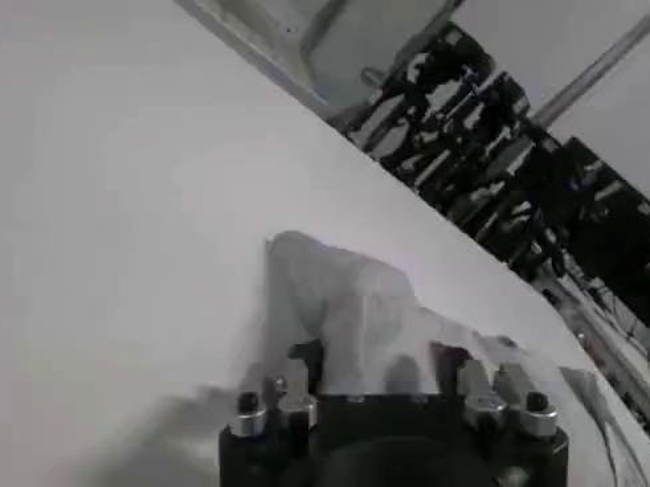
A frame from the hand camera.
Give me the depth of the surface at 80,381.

The depth of the surface at 80,381 is 5.5 in.

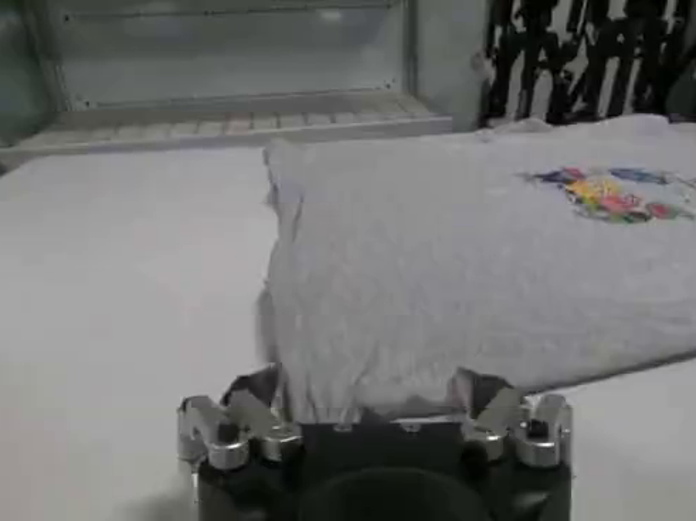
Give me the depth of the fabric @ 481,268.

The depth of the fabric @ 481,268 is 12.8 in.

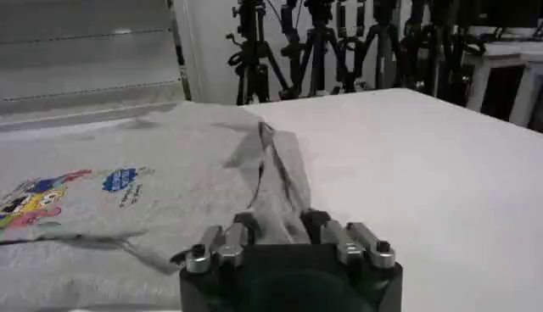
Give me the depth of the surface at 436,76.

The depth of the surface at 436,76 is 45.6 in.

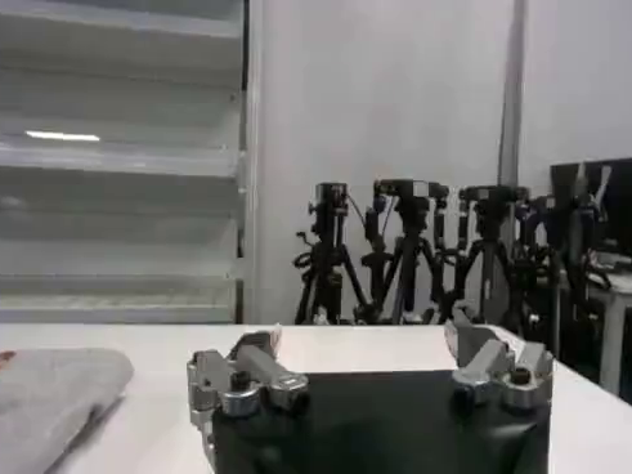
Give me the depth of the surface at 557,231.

The depth of the surface at 557,231 is 54.6 in.

